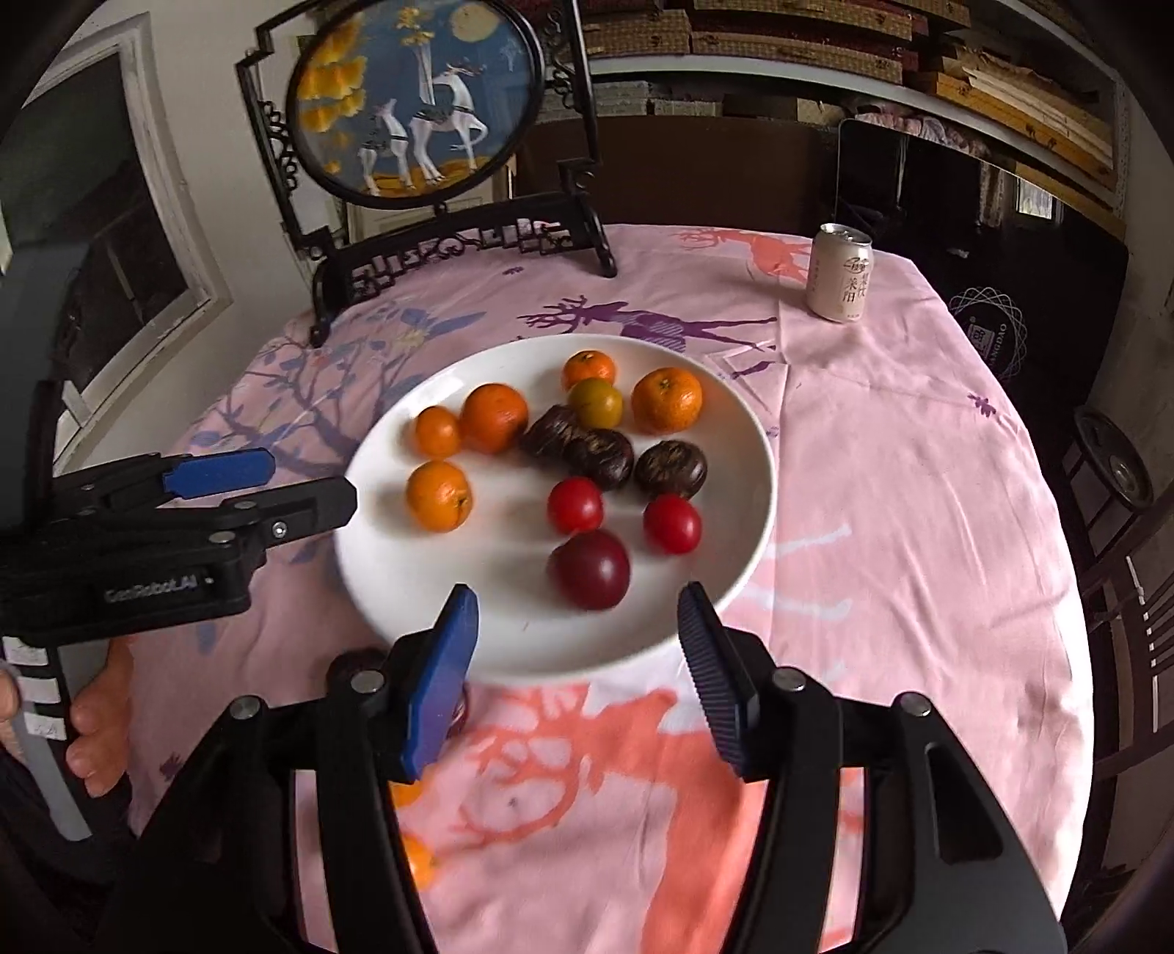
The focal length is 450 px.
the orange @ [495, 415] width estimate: 0.04 m
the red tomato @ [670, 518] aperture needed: 0.03 m
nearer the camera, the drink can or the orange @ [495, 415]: The orange
